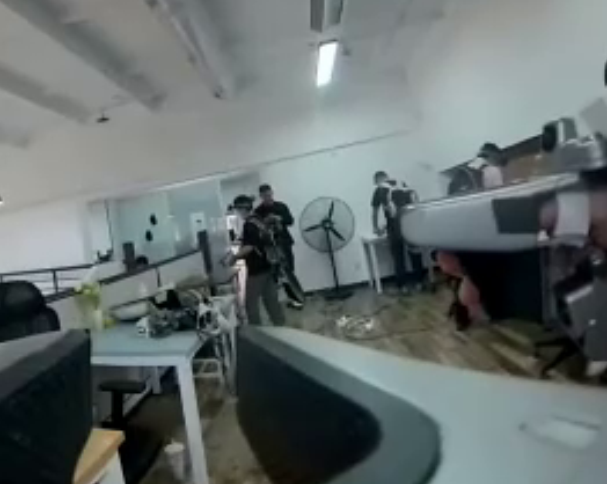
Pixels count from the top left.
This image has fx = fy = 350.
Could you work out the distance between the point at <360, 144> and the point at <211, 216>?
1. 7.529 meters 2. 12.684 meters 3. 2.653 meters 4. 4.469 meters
3.
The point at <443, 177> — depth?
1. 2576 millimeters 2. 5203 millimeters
2.
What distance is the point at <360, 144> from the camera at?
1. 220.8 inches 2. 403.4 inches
1.
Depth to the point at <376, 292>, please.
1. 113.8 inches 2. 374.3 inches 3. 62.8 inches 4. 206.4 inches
4.
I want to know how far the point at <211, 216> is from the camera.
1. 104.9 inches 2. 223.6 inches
2.
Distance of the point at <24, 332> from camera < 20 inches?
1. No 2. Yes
1.
